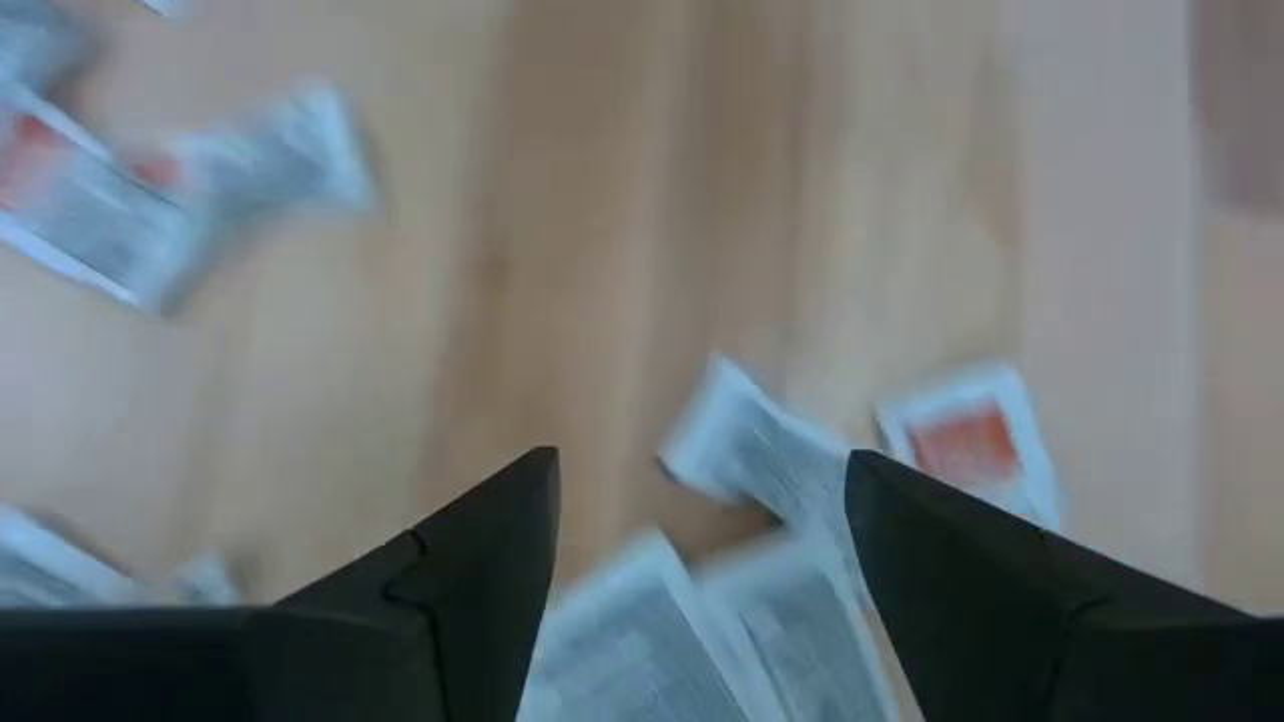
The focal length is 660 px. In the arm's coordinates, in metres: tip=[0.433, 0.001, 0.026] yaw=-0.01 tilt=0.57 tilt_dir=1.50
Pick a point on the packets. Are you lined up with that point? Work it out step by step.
Packets: pixel (763, 452)
Where the gripper would land: (686, 479)
Gap right in the image ≈ 0.016 m
Gap up in the image ≈ 0.006 m
Image right, in the arm's axes = (cos(yaw), sin(yaw)) = (cos(-0.01), sin(-0.01)) = (1.000, -0.010)
Image up, in the arm's axes = (-sin(yaw), cos(yaw)) = (0.010, 1.000)
Move = gap right · image right + gap up · image up = 0.016 · (1.000, -0.010) + 0.006 · (0.010, 1.000) = (0.016, 0.006) m
Target = tip + move = (0.433, 0.001) + (0.016, 0.006) = (0.449, 0.007) m
Distance to move = √(0.016² + 0.006²) = 0.017 m
Lined up (within 0.02 m)? 0.017 < 0.02, so yes
